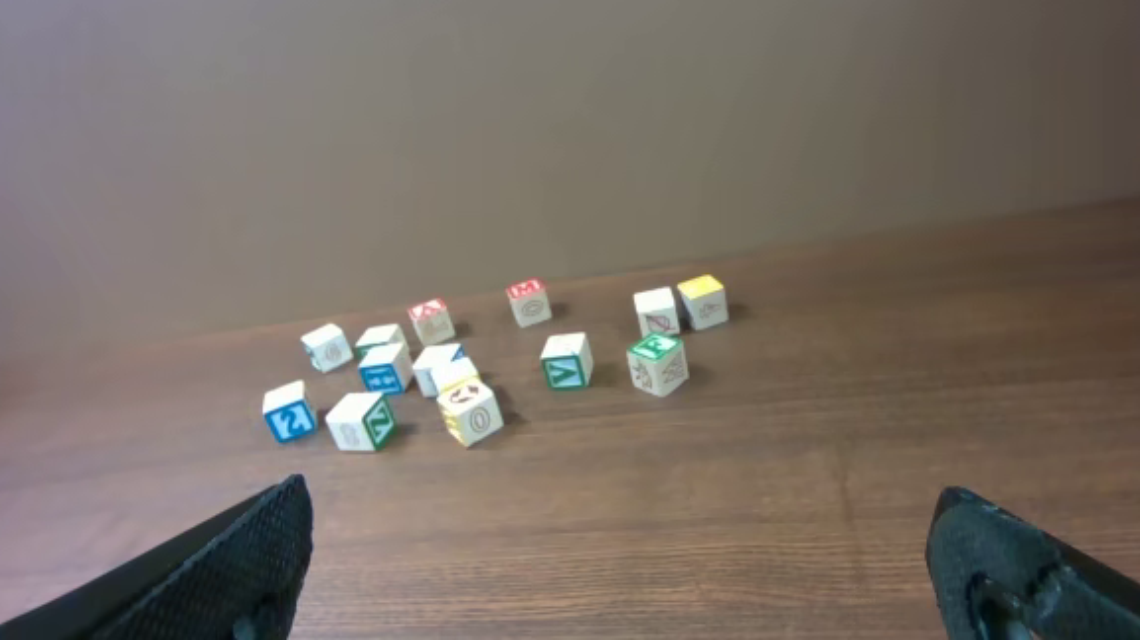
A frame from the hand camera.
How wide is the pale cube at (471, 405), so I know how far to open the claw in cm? 3 cm
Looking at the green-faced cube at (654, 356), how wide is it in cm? 4 cm
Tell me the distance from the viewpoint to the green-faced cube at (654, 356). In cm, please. 43 cm
